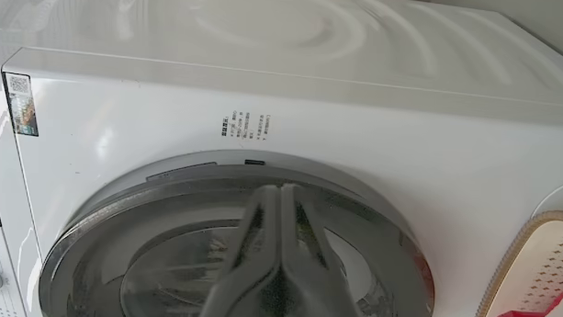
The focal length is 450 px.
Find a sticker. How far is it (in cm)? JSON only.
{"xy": [19, 93], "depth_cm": 42.6}
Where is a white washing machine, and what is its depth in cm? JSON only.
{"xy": [117, 93], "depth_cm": 42.3}
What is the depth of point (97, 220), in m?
0.449
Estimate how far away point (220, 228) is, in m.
0.500
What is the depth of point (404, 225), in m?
0.463
